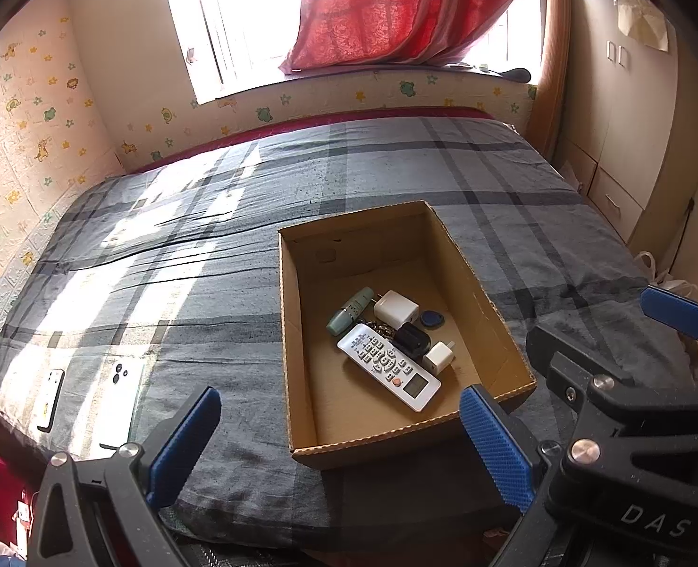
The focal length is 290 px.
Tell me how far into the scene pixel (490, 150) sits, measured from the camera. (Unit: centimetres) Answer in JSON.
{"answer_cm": 75.4}
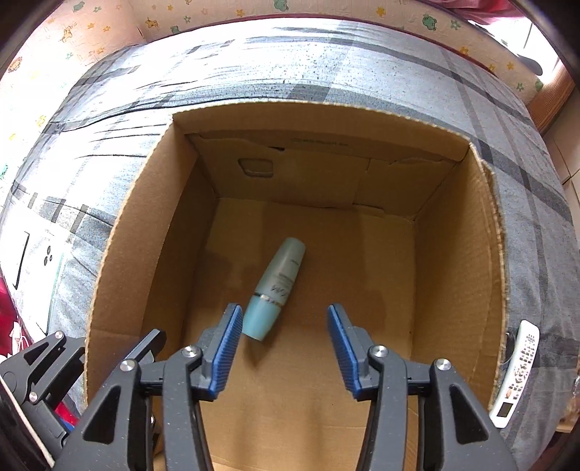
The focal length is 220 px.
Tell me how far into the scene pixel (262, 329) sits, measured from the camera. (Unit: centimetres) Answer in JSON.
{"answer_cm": 16.2}
